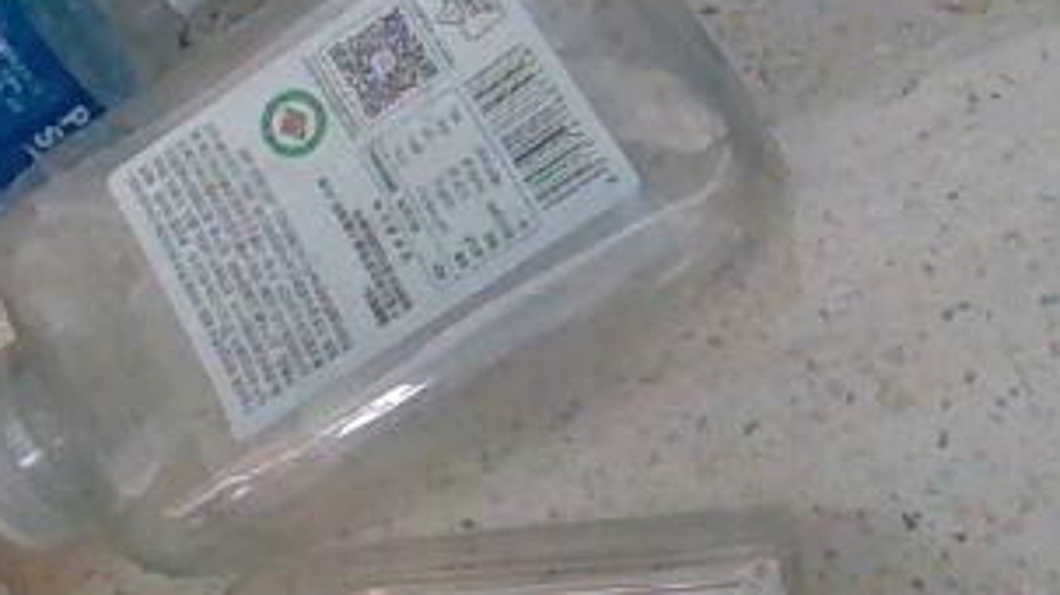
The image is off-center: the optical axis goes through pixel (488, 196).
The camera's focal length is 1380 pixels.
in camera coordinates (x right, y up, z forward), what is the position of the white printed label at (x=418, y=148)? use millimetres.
[-13, 8, 247]

